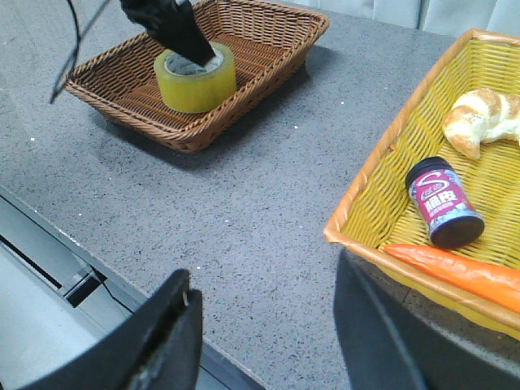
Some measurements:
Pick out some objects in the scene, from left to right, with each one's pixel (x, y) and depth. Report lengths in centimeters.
yellow tape roll: [185, 86]; 52.0 cm
brown wicker basket: [268, 41]; 67.3 cm
yellow tray: [376, 211]; 37.9 cm
purple jar: [451, 220]; 34.6 cm
croissant: [484, 115]; 44.1 cm
orange carrot: [499, 284]; 31.3 cm

